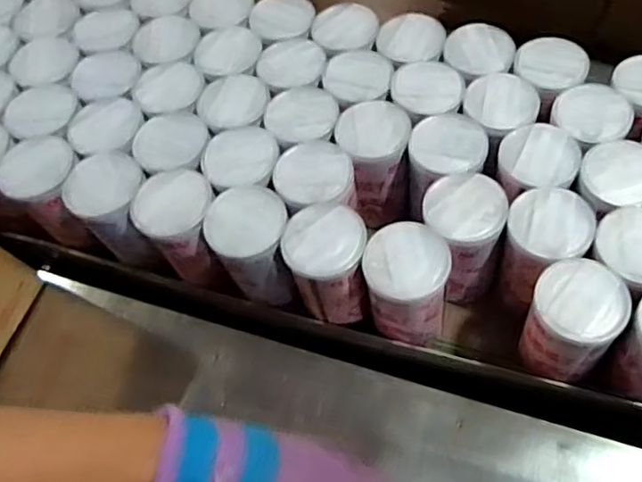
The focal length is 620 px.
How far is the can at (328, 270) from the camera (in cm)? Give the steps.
Edges: (325, 203), (325, 322)
Physical size: about 9.6 cm
Size in pixels = 322 - 203 = 119 px
Depth = focal length * physical size / size in pixels = 620 * 9.6 / 119 = 50.0 cm
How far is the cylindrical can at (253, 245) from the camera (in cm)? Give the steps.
Edges: (253, 185), (254, 301)
Physical size: about 9.7 cm
Size in pixels = sqrt((254 - 253)^2 + (301 - 185)^2) = 116 px
Depth = focal length * physical size / size in pixels = 620 * 9.7 / 116 = 51.8 cm
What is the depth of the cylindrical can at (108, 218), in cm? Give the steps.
Edges: (111, 150), (137, 267)
Physical size: about 10.7 cm
Size in pixels = sqrt((137 - 111)^2 + (267 - 150)^2) = 120 px
Depth = focal length * physical size / size in pixels = 620 * 10.7 / 120 = 55.3 cm
